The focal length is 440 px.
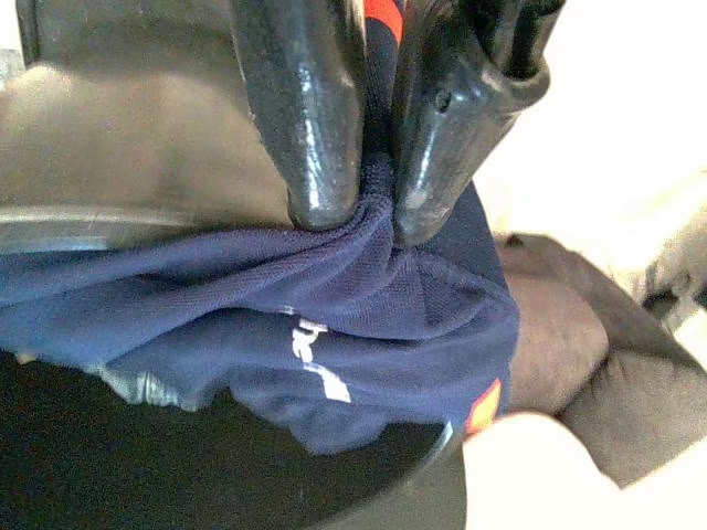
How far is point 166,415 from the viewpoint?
311 mm

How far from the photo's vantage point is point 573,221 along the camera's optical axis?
1.054 meters

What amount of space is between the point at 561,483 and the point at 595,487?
7.0 cm

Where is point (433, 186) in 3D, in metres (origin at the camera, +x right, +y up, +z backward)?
(0.013, 0.014, -0.074)

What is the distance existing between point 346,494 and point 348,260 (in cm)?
22.1

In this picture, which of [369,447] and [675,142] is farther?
[675,142]

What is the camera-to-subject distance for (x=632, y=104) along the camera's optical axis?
0.889 meters

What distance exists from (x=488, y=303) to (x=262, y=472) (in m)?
0.220

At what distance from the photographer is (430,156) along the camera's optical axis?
0.222 ft

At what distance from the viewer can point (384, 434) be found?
252mm

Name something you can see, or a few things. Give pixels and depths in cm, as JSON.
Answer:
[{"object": "navy shirt", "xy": [333, 330], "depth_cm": 11.4}]

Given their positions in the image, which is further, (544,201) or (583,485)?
(544,201)

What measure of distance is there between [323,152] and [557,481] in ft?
2.523

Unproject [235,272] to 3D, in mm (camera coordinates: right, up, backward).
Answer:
(-26, -1, -96)

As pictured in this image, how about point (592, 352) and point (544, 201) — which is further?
point (544, 201)

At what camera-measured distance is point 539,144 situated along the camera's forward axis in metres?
0.894

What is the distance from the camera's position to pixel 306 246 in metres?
0.085

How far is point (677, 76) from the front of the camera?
2.872ft
